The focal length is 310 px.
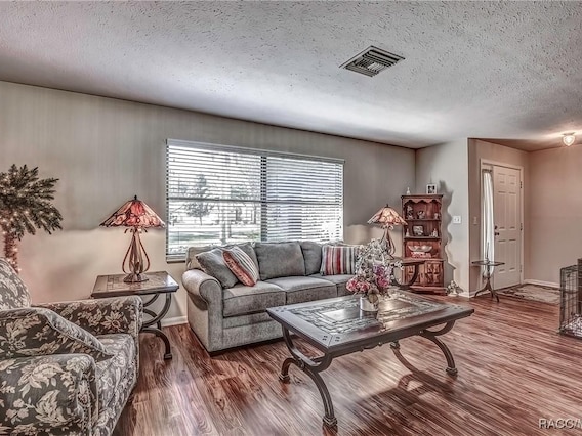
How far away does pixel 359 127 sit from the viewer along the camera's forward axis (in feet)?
13.9

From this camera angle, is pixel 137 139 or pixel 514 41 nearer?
pixel 514 41

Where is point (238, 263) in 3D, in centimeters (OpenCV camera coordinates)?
(-52, 44, 297)

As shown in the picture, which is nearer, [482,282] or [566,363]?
[566,363]

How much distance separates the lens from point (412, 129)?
4313 mm

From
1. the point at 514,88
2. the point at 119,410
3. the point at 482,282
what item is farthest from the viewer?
the point at 482,282

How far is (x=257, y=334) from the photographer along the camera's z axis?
283 centimetres

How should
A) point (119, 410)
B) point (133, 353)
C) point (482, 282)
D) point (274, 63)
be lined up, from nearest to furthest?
point (119, 410), point (133, 353), point (274, 63), point (482, 282)

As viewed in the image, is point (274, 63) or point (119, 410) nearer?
point (119, 410)

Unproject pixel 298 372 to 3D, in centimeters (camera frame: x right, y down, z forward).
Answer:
(6, 121, 240)

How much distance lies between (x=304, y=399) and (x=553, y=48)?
9.90 ft

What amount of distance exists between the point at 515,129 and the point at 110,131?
16.8ft

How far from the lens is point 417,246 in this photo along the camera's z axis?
5.06 meters

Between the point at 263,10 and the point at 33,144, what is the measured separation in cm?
255

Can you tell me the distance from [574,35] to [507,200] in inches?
154

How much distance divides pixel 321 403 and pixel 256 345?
3.40 feet

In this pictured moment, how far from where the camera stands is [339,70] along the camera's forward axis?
2543mm

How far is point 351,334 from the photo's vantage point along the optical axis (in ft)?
6.06

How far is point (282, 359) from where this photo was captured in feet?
8.55

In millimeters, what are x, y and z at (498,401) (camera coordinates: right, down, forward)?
(1342, 1191, 2001)

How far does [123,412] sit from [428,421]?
6.02 ft

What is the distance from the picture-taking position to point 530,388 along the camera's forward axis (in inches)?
84.9

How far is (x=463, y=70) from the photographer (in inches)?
101
